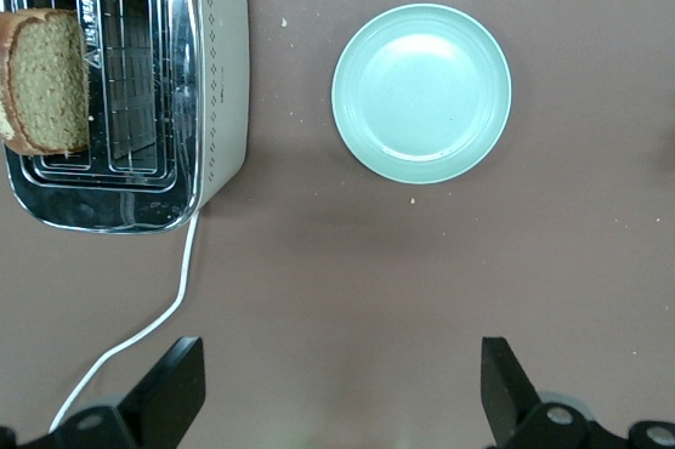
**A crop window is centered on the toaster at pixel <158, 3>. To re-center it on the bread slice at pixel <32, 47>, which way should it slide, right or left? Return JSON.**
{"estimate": "left"}

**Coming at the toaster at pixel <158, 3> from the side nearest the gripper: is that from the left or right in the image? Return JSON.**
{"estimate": "right"}

